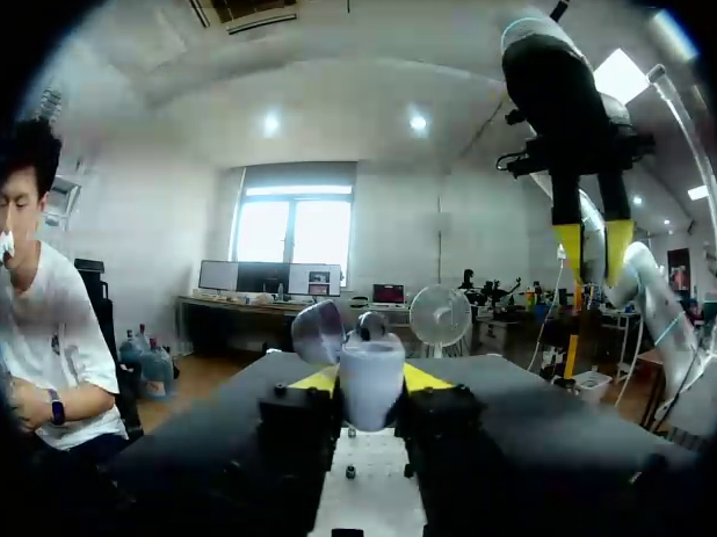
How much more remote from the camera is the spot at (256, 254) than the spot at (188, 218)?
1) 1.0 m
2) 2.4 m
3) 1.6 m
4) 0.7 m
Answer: 4) 0.7 m
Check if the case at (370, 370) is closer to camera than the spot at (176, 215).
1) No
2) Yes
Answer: 2) Yes
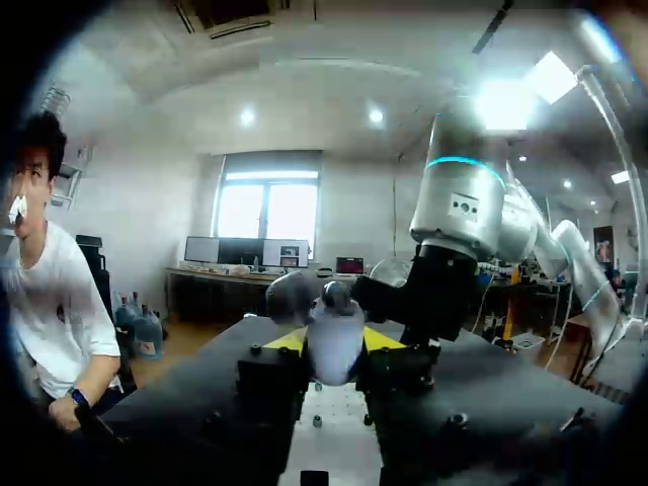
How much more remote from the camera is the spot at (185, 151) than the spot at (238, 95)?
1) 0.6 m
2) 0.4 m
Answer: 1) 0.6 m
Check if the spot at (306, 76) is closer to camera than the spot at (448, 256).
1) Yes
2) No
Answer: 2) No
